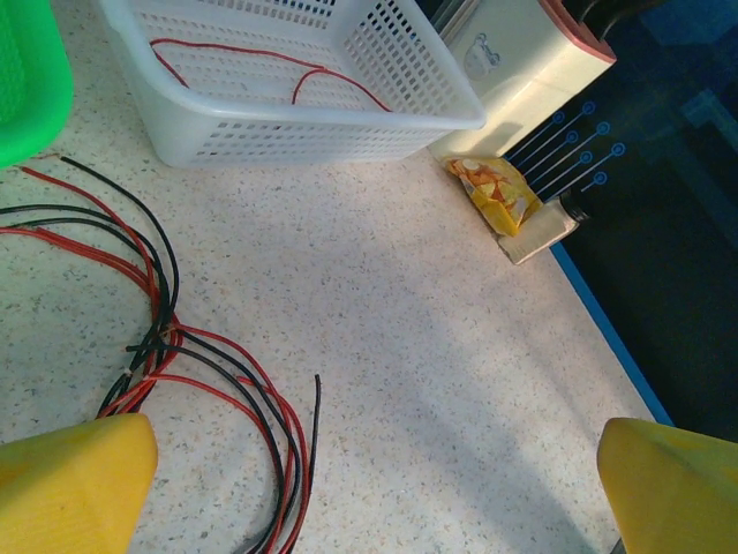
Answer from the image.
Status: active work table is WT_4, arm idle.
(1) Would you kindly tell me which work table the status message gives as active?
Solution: The active work table is WT_4.
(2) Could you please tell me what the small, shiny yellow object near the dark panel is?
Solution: It looks like a small snack packet.
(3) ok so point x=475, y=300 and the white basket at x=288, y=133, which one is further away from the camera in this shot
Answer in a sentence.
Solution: Point x=475, y=300 is farther.
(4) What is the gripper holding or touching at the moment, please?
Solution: Nothing, as far as can be seen.
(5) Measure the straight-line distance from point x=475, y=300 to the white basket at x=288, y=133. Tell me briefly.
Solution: ~10.4 inches
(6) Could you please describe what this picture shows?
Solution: A speckled light countertop holds a bundle of red and black wires, plastic containers and a few items near a dark panel, with two yellow gripper fingers at the bottom corners.
